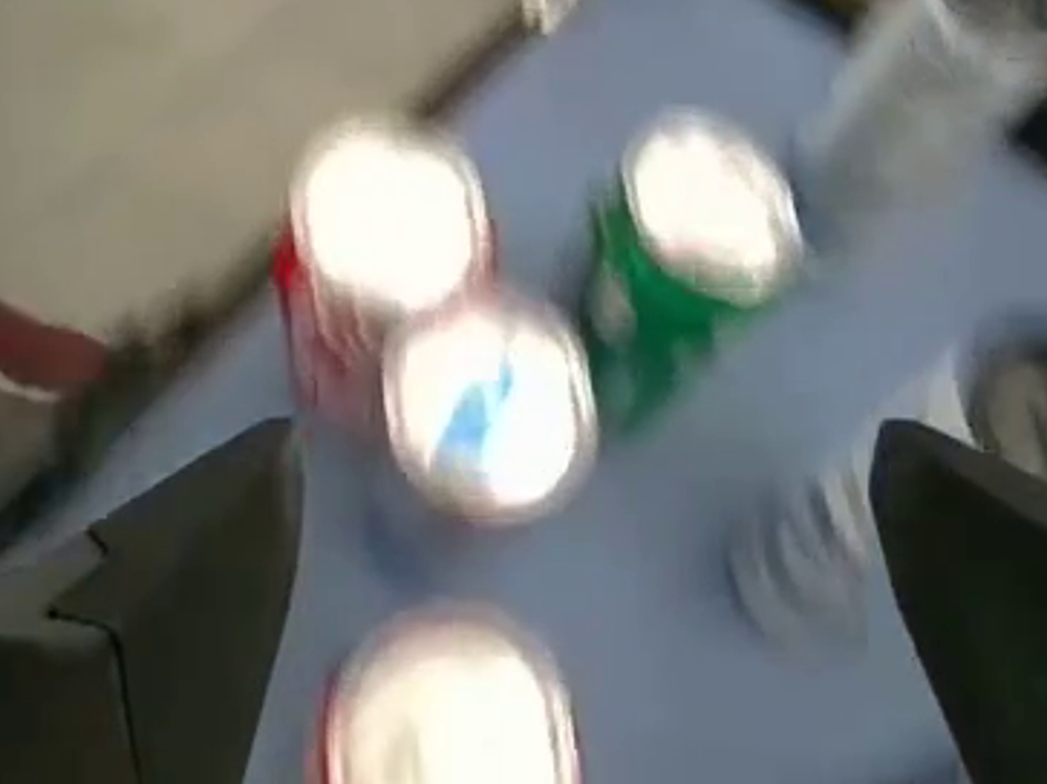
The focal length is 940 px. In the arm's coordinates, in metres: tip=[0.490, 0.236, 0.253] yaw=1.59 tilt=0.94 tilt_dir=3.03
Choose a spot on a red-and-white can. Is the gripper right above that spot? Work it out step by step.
Red-and-white can: at (390, 223)
Going straight down, the gripper lands at: (463, 672)
Offset right in the image ≈ -0.025 m
Offset up in the image ≈ 0.111 m
Image right, in the arm's axes = (cos(yaw), sin(yaw)) = (cos(1.59), sin(1.59)) = (-0.019, 1.000)
Image up, in the arm's axes = (-sin(yaw), cos(yaw)) = (-1.000, -0.019)
Move = offset right * image right + offset up * image up = -0.025 * (-0.019, 1.000) + 0.111 * (-1.000, -0.019) = (-0.111, -0.027) m
Goal = tip + move = (0.490, 0.236) + (-0.111, -0.027) = (0.379, 0.209) m
Length of the move = sqrt((-0.111)^2 + (-0.027)^2) = 0.114 m
Lined up (within 0.02 m)? 0.114 >= 0.02, so no
